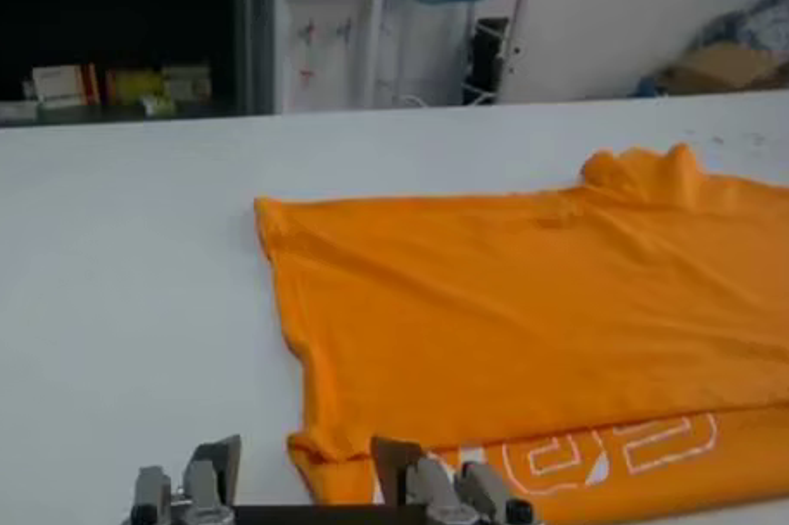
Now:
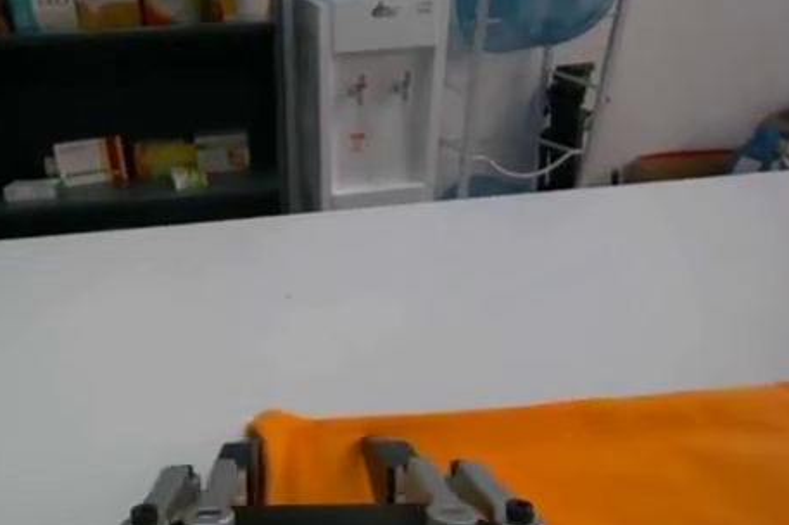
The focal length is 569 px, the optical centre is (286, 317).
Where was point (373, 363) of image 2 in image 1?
[312, 184]
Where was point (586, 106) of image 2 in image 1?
[500, 55]
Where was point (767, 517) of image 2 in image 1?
[470, 230]
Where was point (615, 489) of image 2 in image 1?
[413, 223]
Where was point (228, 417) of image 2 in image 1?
[241, 201]
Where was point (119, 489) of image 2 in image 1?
[194, 224]
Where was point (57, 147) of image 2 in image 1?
[35, 72]
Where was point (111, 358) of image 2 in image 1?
[173, 180]
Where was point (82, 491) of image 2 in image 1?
[177, 225]
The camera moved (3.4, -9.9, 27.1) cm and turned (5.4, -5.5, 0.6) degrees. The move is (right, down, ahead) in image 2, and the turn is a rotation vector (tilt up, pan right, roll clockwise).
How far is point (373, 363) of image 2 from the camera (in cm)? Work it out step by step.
Same point in image 1: (312, 184)
Lens distortion: small
With the camera's turn undone = (312, 184) rotated by (-5.4, 5.5, -0.6) degrees = (365, 238)
Disparity in y = 238 − 363 = -125 px
Pixels from centre = 238 − 317 = -79 px
Depth = (focal length × move down − pixels from centre × move ahead) / disparity = (569 × (-9.9) − (-79) × 27.1) / (-125) = (-5633.1 − (-2140.9)) / (-125) = -3492.2 / (-125) = 27.9 cm
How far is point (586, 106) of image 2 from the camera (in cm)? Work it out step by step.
Same point in image 1: (500, 55)
Lens distortion: small
With the camera's turn undone = (500, 55) rotated by (-5.4, 5.5, -0.6) degrees = (553, 106)
Disparity in x = 553 − 586 = -33 px
Pixels from centre = 553 − 286 = 267 px
Depth = (focal length × move right − pixels from centre × move ahead) / disparity = (569 × 3.4 − 267 × 27.1) / (-33) = (1934.6 − 7235.7) / (-33) = -5301.1 / (-33) = 160.6 cm
